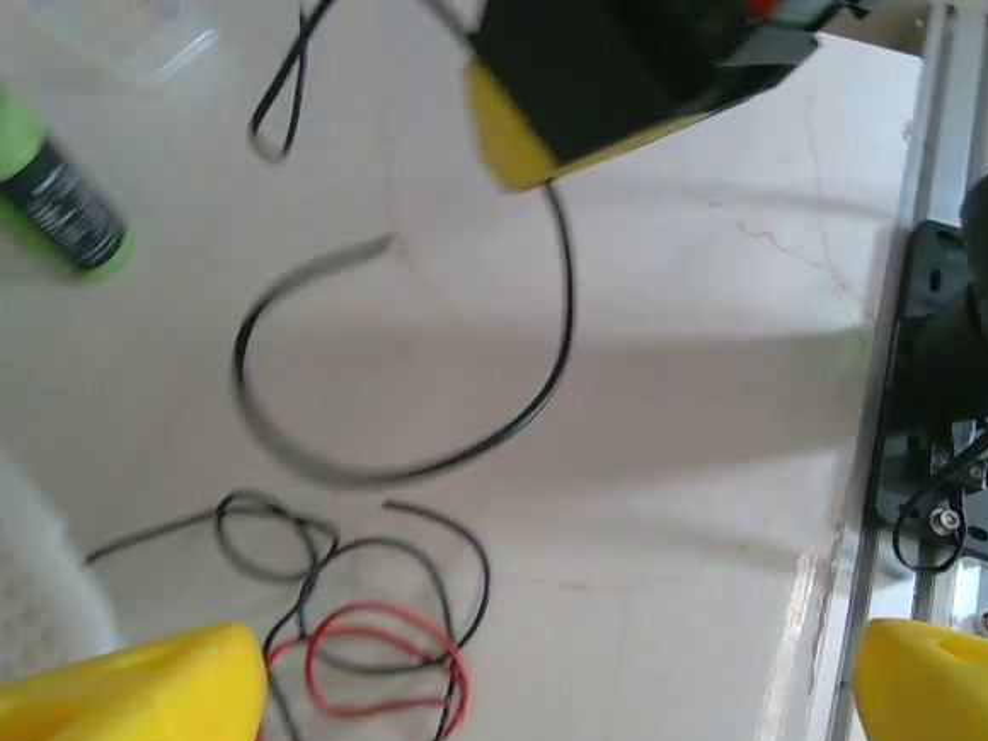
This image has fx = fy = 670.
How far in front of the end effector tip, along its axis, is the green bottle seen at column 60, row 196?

27.5 cm

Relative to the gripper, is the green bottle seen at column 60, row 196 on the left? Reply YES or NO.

YES

